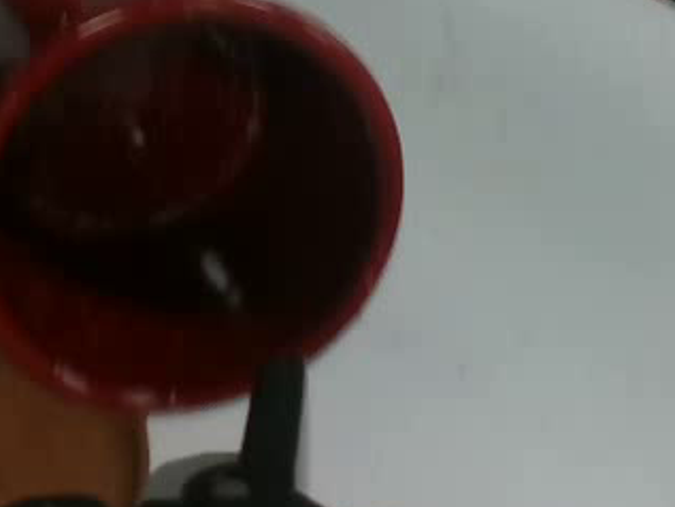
Prompt: depth check: the point at (213, 82) beyond the point at (216, 422)?
Response: no

Prompt: Roughly how far is the point at (365, 384) from the point at (137, 192) in the actual scene?
Response: 0.213 m

Prompt: Is it more than 0.2 m from the camera to the point at (137, 192)?
Response: yes

Prompt: Looking at this photo, would you say the point at (490, 241) is nearer to the camera than the point at (314, 269)?
Response: no

